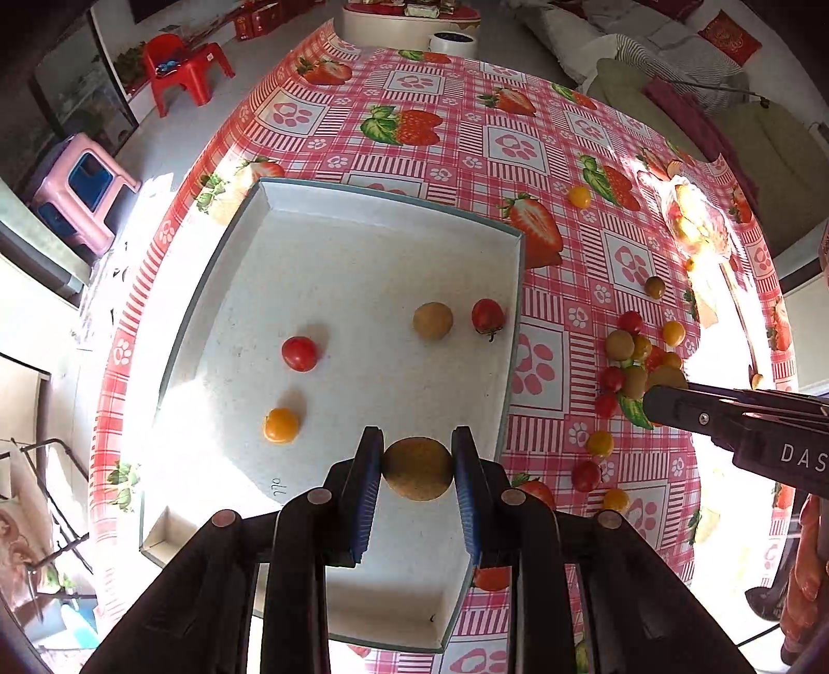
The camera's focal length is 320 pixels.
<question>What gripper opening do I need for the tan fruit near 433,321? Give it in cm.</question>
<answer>Approx. 2.6 cm.</answer>
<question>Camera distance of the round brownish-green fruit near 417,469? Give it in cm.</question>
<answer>Approx. 10.4 cm.</answer>
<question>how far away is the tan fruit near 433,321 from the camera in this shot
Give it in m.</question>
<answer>Approx. 0.194 m.</answer>
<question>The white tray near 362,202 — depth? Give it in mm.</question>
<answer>Approx. 213 mm.</answer>
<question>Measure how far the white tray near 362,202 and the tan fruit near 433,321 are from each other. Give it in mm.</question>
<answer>Approx. 106 mm.</answer>
